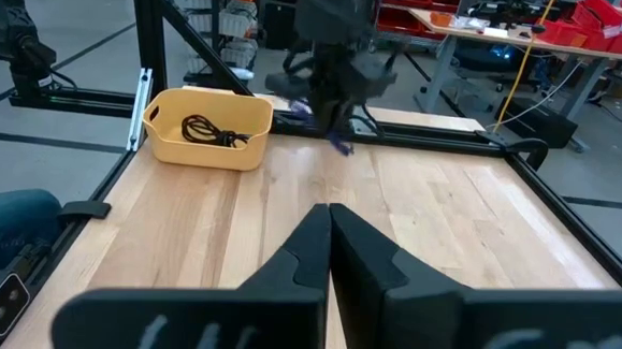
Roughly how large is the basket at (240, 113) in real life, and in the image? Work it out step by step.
True size ≈ 19.9 cm
Edges: (144, 121), (267, 135)
Apparent size = √((267 − 144)² + (135 − 121)²) = 124 px
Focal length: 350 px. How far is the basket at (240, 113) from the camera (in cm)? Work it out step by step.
Distance = focal length × true size / apparent size = 350 × 19.9 / 124 = 56.2 cm
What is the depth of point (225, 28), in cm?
251.4
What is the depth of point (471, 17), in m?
2.365
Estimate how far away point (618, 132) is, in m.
2.942
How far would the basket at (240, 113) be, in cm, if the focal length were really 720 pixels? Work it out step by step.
Distance = focal length × true size / apparent size = 720 × 19.9 / 124 = 115.5 cm
